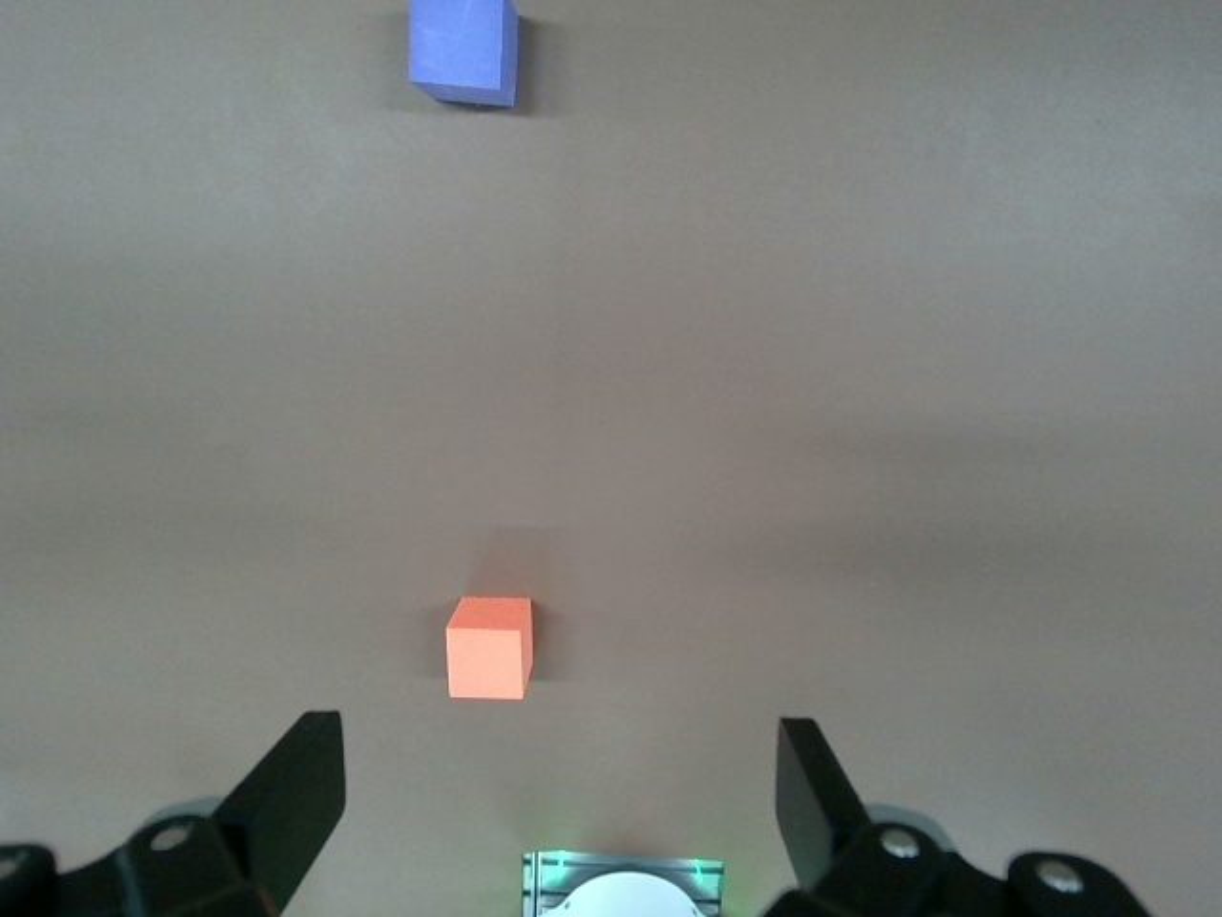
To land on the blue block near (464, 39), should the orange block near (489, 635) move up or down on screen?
up
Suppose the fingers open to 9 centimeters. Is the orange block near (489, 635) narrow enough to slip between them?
yep
